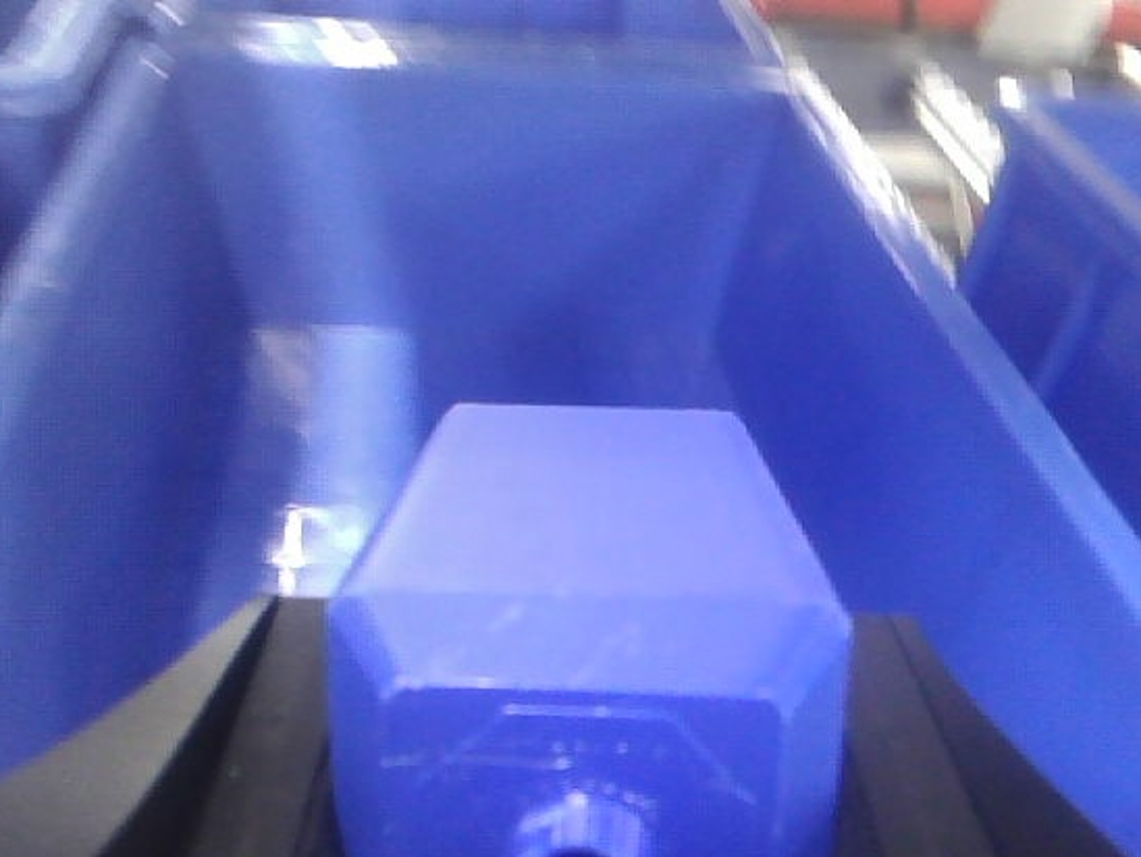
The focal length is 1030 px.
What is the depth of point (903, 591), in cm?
40.9
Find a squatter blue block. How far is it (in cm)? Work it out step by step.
Pixel: (589, 629)
Edge pixels: (333, 702), (840, 702)
Size in the image = 840 - 333 = 507 px
Physical size ≈ 4.1 cm
Depth = focal length * physical size / size in the image = 1030 * 4.1 / 507 = 8.3 cm
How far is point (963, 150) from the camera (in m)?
0.925
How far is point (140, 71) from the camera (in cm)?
47.1
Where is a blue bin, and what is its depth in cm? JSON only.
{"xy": [316, 234], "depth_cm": 55.2}
